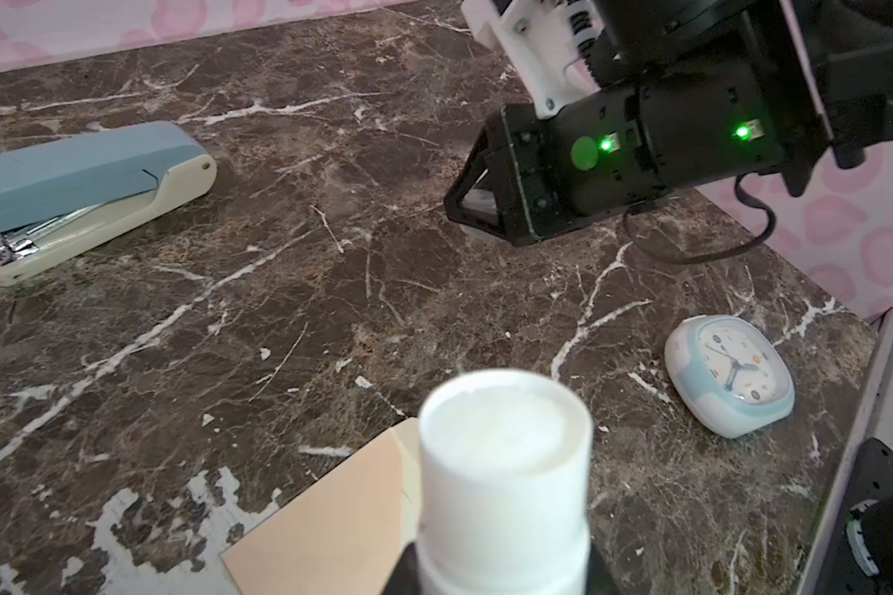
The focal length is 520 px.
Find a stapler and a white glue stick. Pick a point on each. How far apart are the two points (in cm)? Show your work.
Stapler: at (44, 202), depth: about 32.0 cm
White glue stick: at (503, 425), depth: about 6.6 cm
Difference in the image plane: about 28.8 cm
Depth difference = 32.0 - 6.6 = 25.4 cm
Total distance = sqrt(difference in the image plane^2 + depth difference^2) = sqrt(28.8^2 + 25.4^2) = 38.4 cm
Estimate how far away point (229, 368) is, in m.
0.339
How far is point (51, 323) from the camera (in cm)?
32.5
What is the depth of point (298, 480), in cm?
31.0
